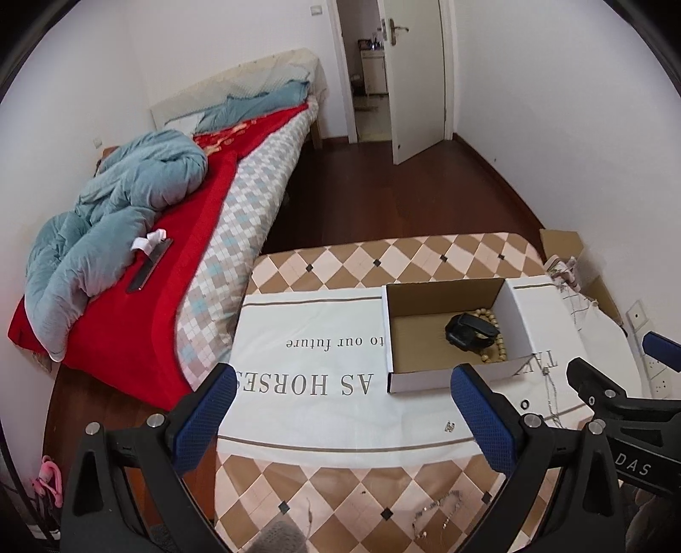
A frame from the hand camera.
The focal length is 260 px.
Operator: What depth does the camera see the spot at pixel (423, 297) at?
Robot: 0.35m.
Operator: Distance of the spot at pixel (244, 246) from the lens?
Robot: 0.55m.
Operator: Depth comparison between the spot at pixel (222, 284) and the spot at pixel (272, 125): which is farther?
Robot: The spot at pixel (272, 125).
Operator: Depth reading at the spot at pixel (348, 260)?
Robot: 0.47m.
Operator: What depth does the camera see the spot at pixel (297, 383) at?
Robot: 0.34m.
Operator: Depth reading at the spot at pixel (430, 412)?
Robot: 0.29m.
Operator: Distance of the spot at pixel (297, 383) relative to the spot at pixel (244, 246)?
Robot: 0.35m.
